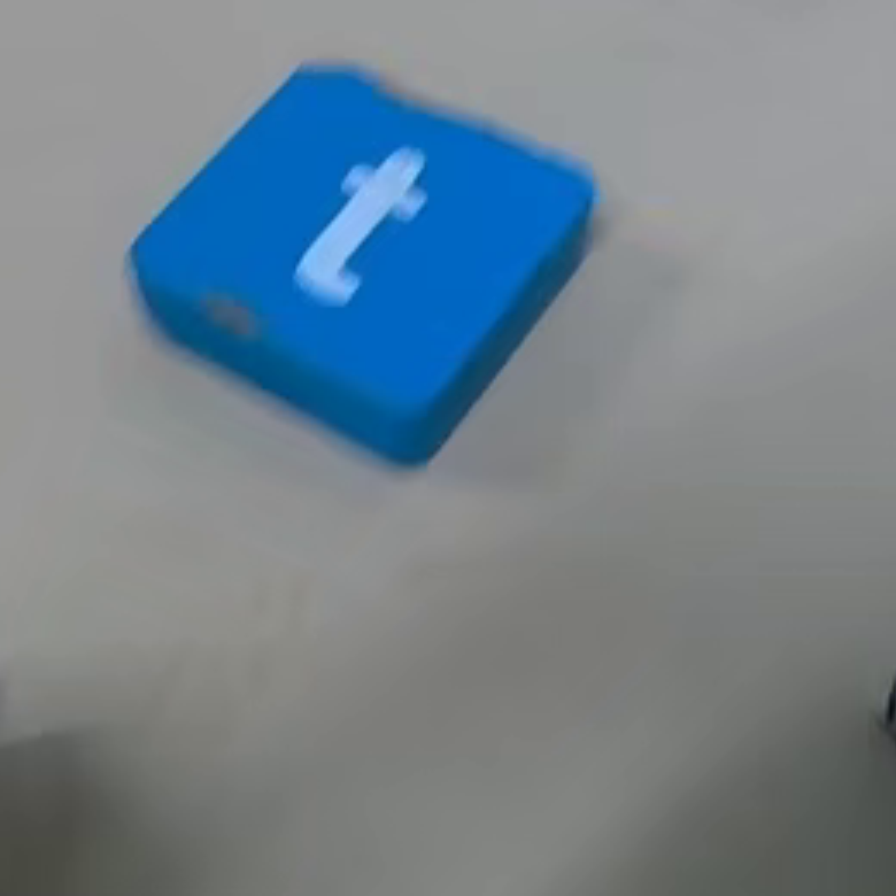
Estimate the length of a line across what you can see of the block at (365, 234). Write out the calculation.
Physical size ~ 3.0 cm
Endpoints: (276, 398), (434, 111)
Apparent size = sqrt((434 - 276)**2 + (398 - 111)**2) = 328 px
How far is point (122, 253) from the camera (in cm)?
13.2
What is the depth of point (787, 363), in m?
0.120
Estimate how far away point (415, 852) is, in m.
0.101
